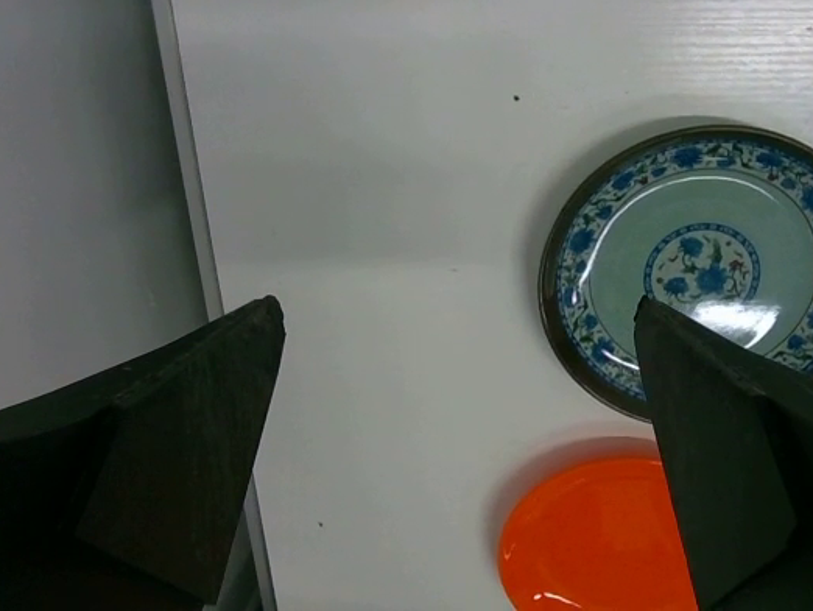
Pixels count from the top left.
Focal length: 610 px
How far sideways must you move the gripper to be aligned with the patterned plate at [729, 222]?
12.0 cm right.

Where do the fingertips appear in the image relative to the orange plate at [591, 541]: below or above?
Above.

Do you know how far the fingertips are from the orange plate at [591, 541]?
26.2 cm.

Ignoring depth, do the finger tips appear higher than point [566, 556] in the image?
Yes.

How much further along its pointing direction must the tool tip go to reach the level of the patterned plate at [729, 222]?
10.2 cm.

